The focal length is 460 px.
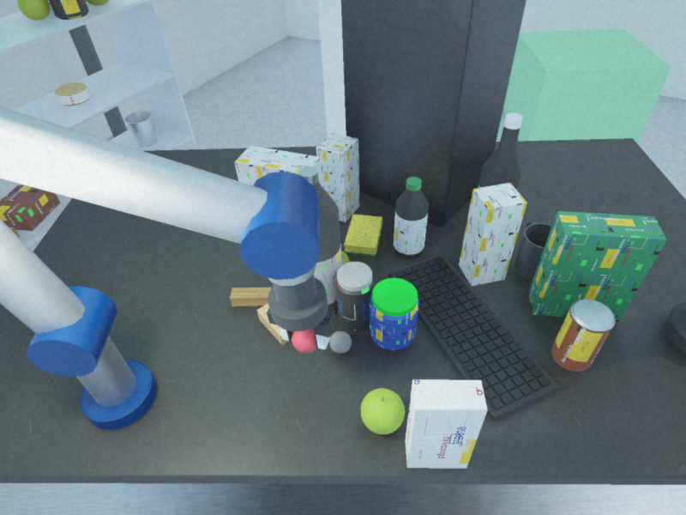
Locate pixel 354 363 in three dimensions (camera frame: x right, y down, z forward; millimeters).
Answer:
(21, 190, 826)

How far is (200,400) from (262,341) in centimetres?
15.1

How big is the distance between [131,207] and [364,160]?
2.394 feet

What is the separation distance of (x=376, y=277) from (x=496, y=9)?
551 millimetres

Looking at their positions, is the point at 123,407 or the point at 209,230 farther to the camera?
the point at 123,407

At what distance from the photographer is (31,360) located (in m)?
0.625

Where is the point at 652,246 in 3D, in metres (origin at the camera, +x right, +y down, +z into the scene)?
(0.498, -0.017, 0.739)

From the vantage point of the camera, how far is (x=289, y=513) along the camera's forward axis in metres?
1.313

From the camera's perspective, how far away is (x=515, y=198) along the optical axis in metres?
0.829

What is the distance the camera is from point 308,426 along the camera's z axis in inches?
29.30

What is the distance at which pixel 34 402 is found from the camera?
0.793 metres

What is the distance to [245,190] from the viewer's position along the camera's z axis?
1.660ft

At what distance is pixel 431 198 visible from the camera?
105.3cm

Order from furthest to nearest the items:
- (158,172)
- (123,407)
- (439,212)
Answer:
(439,212)
(123,407)
(158,172)

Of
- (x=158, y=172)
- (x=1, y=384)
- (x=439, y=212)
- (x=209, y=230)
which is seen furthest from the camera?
(x=439, y=212)

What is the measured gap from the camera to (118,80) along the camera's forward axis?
4.646ft

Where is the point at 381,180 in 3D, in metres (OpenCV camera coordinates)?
(0.094, -0.188, 1.129)

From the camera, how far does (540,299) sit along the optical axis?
0.860 m

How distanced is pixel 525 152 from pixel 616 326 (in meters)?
0.618

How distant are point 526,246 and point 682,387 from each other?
0.346 meters

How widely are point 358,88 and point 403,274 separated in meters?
0.420

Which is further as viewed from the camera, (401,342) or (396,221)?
(396,221)
